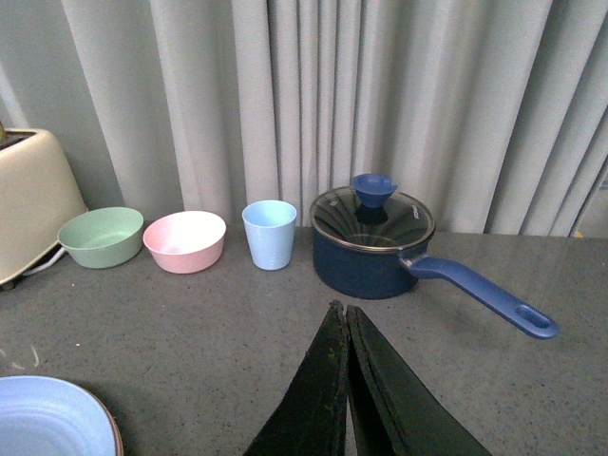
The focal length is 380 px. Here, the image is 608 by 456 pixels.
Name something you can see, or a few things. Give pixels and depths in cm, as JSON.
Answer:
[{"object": "blue plate", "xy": [47, 418], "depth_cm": 33.6}]

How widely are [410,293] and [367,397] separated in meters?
0.471

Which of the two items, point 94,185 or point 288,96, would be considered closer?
point 288,96

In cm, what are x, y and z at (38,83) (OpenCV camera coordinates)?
(-39.6, -22.3, 55.8)

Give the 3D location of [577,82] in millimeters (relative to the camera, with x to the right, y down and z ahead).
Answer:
(364, -201, 500)

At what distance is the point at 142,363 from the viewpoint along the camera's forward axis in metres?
0.411

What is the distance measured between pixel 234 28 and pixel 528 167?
476 mm

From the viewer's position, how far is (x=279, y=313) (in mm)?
480

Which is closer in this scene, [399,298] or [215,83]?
[399,298]

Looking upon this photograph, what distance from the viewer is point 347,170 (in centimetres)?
60.2

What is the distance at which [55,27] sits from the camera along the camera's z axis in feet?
1.713

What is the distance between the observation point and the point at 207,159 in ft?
1.950

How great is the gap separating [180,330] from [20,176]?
315 millimetres

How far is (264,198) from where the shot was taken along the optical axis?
62.7cm

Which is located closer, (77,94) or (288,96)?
(288,96)

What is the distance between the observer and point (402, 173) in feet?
2.034

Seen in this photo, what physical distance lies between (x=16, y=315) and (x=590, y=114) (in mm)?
809

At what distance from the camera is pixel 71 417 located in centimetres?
33.2
